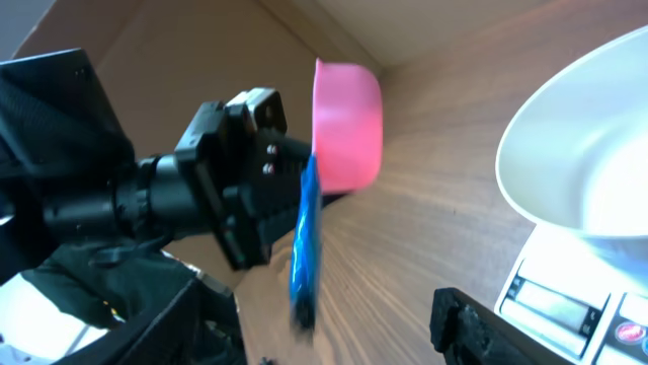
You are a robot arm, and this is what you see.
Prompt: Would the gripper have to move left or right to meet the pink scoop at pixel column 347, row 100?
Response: Right.

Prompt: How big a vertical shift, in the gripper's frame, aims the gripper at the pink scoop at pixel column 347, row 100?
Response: Should be 0.040 meters up.

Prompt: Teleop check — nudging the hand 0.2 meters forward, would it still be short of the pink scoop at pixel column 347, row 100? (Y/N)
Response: N.

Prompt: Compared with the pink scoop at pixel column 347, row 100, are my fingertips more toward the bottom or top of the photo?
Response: The fingertips are closer to the bottom edge than the pink scoop at pixel column 347, row 100.

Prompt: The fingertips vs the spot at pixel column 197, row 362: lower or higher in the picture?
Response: In the picture, the fingertips appear higher than the spot at pixel column 197, row 362.

